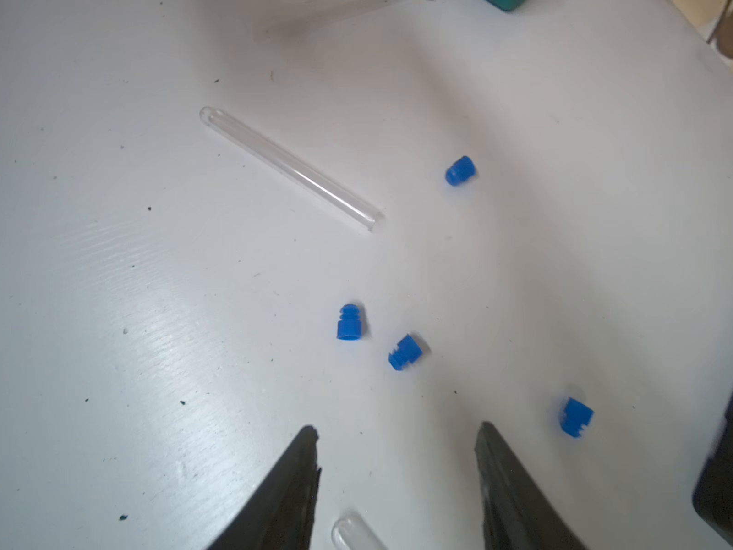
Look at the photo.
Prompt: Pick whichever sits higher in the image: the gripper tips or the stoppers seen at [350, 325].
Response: the stoppers seen at [350, 325]

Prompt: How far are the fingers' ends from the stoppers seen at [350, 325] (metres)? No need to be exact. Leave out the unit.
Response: 0.11

